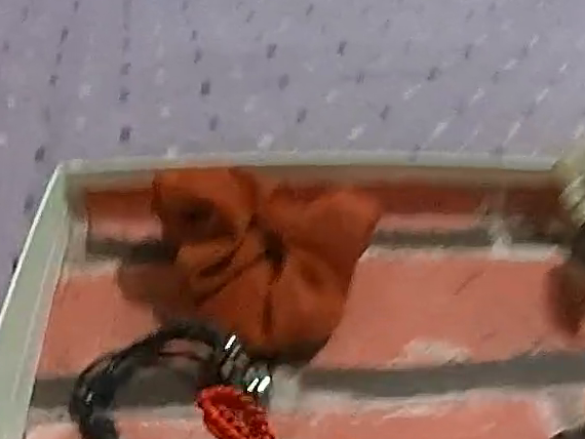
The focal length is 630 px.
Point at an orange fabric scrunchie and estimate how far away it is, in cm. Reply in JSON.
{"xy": [265, 264], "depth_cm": 23.7}
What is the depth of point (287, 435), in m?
0.214
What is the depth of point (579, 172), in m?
0.278
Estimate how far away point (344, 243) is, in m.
0.236
